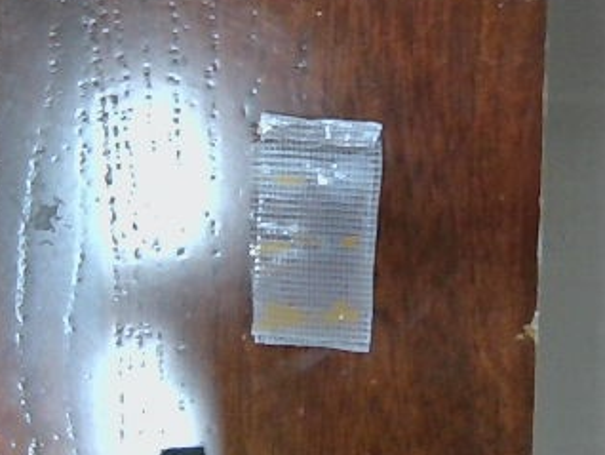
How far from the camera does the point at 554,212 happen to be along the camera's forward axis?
0.428m

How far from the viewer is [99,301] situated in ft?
0.822

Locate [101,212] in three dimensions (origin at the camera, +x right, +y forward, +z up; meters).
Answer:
(-0.053, 0.245, 0.004)

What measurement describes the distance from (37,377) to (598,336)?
288mm

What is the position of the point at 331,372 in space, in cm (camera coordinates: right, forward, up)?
(0.8, 24.7, -4.0)

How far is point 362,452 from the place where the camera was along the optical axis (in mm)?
251

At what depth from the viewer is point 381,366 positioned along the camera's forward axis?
0.245 m

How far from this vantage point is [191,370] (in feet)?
0.827

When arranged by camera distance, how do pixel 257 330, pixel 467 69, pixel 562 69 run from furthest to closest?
1. pixel 562 69
2. pixel 257 330
3. pixel 467 69

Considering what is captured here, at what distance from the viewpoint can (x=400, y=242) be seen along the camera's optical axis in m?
0.236

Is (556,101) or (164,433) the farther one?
(556,101)

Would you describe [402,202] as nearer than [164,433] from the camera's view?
Yes

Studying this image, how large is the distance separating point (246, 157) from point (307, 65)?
29 mm

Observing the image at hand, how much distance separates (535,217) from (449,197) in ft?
0.076

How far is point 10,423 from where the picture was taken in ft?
0.860

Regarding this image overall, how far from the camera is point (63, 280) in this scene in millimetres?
250

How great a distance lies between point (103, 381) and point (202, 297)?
38 millimetres

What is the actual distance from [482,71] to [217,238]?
0.272ft

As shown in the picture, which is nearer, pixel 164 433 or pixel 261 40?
pixel 261 40

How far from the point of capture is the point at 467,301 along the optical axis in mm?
237

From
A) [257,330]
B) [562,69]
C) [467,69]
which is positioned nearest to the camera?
[467,69]

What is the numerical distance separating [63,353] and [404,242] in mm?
99

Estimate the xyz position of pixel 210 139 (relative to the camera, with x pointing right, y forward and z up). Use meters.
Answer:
(-0.024, 0.236, 0.023)
